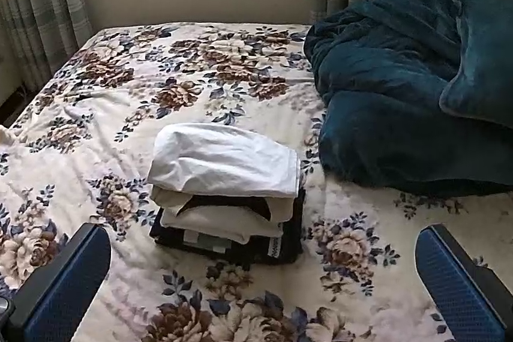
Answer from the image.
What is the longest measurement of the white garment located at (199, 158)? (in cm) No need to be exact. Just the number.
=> 30
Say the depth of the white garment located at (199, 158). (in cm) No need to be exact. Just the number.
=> 75
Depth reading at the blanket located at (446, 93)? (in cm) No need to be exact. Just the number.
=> 79
